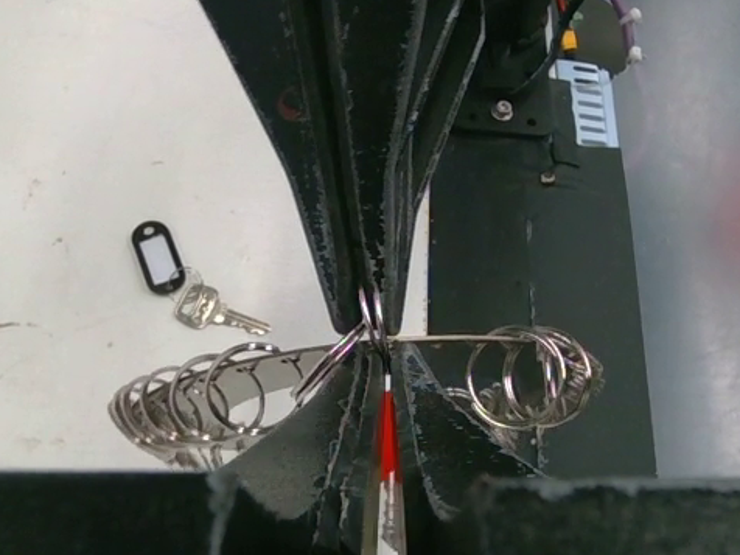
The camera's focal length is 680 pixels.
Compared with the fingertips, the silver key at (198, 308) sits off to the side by 10.4 centimetres left.
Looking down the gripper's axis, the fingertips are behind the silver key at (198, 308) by 13.7 centimetres.
